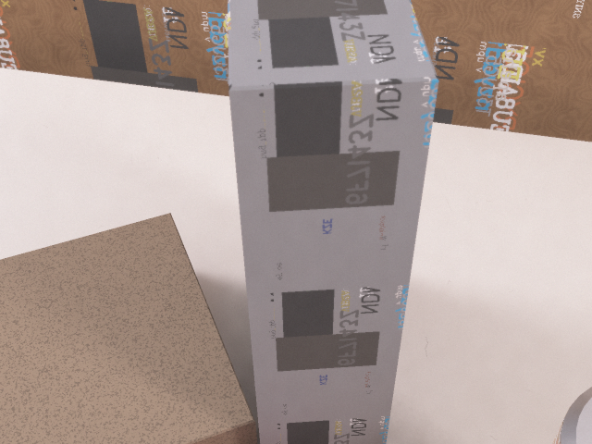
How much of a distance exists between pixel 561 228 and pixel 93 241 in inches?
11.61

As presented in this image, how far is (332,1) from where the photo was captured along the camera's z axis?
23.4cm

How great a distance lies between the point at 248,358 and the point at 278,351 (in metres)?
0.142

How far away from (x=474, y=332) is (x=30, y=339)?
242mm

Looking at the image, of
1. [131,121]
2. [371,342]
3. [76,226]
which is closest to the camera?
[371,342]

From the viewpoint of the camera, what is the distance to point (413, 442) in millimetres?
387

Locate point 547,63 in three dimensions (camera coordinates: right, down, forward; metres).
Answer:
(0.186, -0.118, 0.562)

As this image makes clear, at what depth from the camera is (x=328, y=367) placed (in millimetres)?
297

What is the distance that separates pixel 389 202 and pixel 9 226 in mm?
345

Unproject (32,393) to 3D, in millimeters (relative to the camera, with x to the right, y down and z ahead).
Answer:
(-123, 80, 354)

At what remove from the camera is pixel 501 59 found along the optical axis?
0.568 m

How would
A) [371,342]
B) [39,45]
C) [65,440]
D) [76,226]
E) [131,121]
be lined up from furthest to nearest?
[39,45] → [131,121] → [76,226] → [65,440] → [371,342]

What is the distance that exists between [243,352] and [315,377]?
133mm

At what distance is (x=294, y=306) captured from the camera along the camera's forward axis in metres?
0.269

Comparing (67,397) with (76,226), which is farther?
(76,226)

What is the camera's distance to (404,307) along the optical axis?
0.897 feet

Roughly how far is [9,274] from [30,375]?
2.74 inches

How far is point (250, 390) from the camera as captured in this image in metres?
0.410

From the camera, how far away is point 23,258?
16.32 inches

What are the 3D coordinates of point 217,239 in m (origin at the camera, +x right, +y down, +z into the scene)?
(-0.051, 0.011, 0.491)

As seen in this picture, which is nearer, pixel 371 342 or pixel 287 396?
pixel 371 342

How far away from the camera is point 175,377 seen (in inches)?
14.14

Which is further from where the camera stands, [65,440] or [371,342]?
[65,440]
